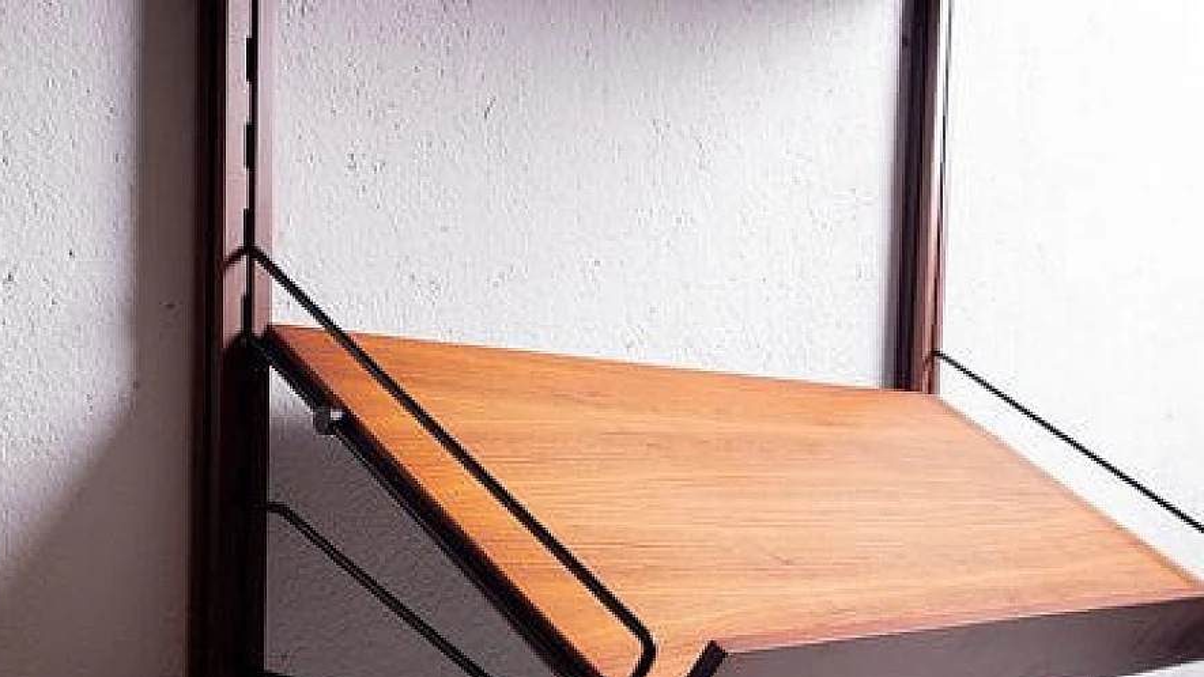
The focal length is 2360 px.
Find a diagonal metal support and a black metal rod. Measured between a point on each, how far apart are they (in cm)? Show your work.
Diagonal metal support: pixel (463, 662), depth ≈ 114.4 cm
Black metal rod: pixel (483, 479), depth ≈ 109.9 cm
Gap across the image ≈ 8.7 cm
Depth gap = 114.4 - 109.9 = 4.5 cm
Total distance = sqrt(gap across the image^2 + depth gap^2) = sqrt(8.7^2 + 4.5^2) = 9.8 cm
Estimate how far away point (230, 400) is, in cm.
126.6
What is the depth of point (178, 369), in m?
1.273
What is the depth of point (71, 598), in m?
1.235
